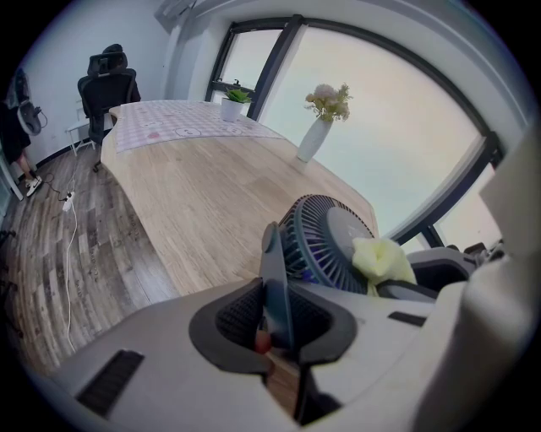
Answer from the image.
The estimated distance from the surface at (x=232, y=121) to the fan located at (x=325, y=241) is 67.0 cm.
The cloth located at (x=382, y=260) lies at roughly 6.9 cm from the camera.
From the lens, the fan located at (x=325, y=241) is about 10.3 cm away.
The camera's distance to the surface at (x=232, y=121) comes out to 51.4 cm.
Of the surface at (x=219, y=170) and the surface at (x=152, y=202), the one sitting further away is the surface at (x=219, y=170).
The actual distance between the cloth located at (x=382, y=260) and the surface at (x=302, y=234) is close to 6.8 cm.
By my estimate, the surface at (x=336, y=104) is 31.3 cm from the camera.
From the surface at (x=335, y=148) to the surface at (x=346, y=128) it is 16.6 cm.
